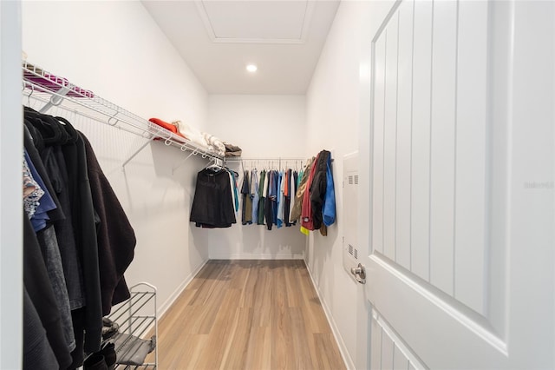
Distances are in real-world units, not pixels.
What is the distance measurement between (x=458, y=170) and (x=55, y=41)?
5.83 ft

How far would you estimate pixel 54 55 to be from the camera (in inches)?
41.6

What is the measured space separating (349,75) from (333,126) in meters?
0.46

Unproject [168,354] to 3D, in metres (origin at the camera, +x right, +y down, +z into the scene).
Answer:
(-0.81, 1.26, 1.55)

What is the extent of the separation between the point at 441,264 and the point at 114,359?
1439 mm

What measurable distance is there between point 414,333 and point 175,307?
2.31 meters

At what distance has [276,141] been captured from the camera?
351 cm

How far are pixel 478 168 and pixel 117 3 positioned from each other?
7.30ft

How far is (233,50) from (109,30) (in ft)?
3.99

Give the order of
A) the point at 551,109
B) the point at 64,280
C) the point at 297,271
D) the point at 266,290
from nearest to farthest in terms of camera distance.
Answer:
the point at 551,109 → the point at 64,280 → the point at 266,290 → the point at 297,271

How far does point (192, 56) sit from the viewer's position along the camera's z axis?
7.97ft

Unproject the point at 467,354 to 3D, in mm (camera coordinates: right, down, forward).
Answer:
(381, 340, 418)

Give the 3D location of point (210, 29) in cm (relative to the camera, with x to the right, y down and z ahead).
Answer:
(-64, -149, 199)

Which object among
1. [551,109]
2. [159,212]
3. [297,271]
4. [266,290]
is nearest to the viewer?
[551,109]

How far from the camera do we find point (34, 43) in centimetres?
96

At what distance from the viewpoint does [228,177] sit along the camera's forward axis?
9.63ft

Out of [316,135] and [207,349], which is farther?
[316,135]

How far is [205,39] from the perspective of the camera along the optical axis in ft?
7.04

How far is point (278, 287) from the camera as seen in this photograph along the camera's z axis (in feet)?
8.38

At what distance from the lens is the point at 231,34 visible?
2.07m

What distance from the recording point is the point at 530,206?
0.33 metres

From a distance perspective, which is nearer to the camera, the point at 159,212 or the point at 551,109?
the point at 551,109

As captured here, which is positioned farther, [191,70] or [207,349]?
[191,70]
